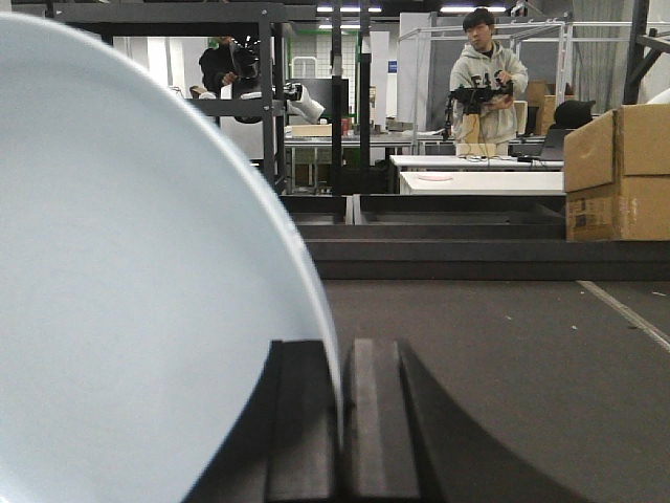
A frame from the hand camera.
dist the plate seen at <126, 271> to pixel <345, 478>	10 centimetres
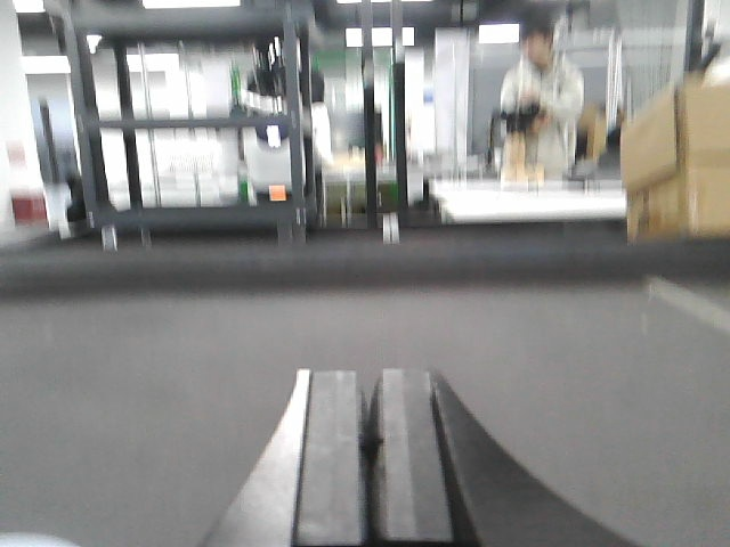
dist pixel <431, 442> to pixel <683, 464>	46 centimetres
